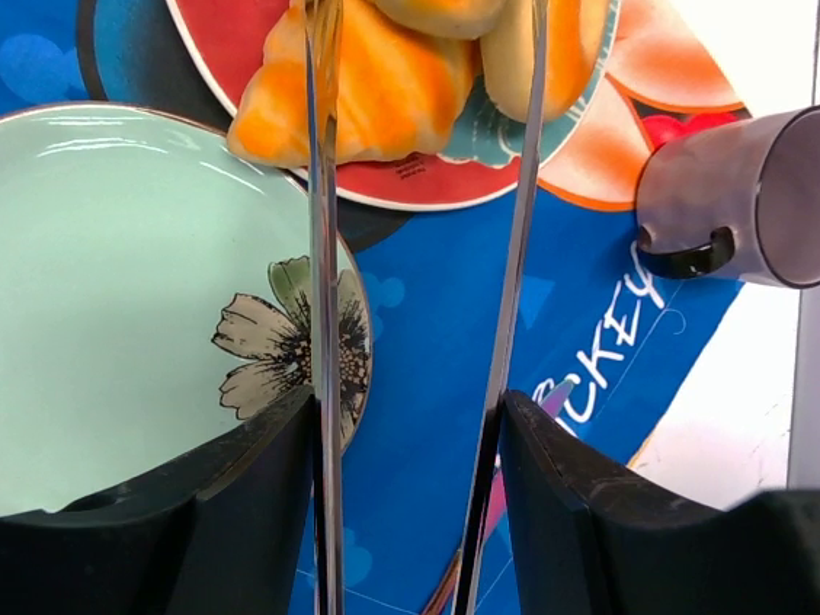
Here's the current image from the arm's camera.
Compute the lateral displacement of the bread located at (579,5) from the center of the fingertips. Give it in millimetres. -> right by 63
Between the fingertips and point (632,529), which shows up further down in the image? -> point (632,529)
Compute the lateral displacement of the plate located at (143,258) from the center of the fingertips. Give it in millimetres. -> left by 115
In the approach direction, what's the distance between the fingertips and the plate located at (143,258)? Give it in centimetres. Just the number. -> 9.4
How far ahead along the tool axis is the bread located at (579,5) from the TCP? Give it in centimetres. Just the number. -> 16.0
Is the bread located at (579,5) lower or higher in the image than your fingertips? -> higher
